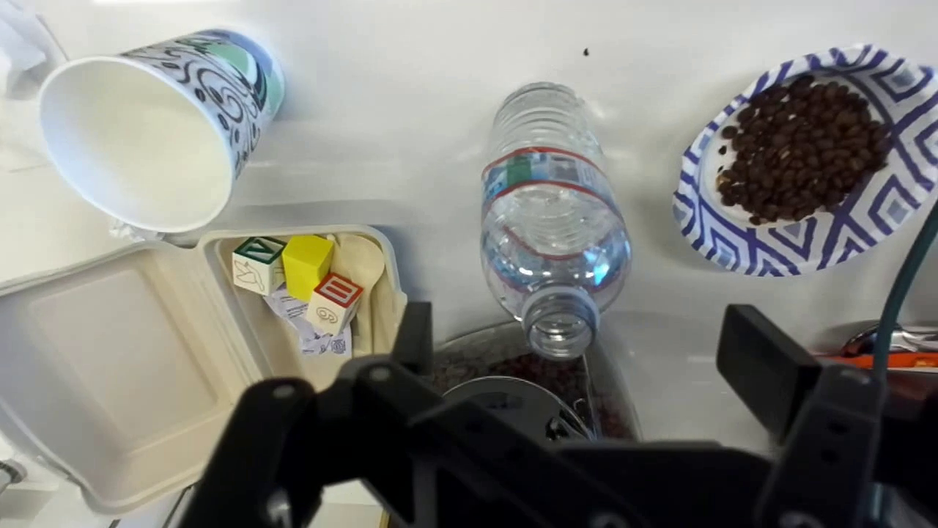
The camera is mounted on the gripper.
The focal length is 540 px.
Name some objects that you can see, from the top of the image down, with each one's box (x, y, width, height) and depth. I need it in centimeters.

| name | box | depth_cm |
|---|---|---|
| crumpled paper | [0, 0, 65, 99] | 31.8 |
| patterned paper cup | [40, 30, 244, 202] | 28.6 |
| blue patterned paper bowl | [673, 45, 265, 231] | 29.3 |
| clear plastic bottle | [481, 82, 150, 277] | 21.3 |
| white takeout container | [0, 225, 407, 291] | 43.1 |
| wooden spoon | [330, 233, 55, 121] | 39.4 |
| yellow wooden block | [281, 235, 53, 67] | 37.9 |
| wooden letter block | [232, 237, 54, 59] | 37.9 |
| wooden letter block | [306, 274, 57, 62] | 38.3 |

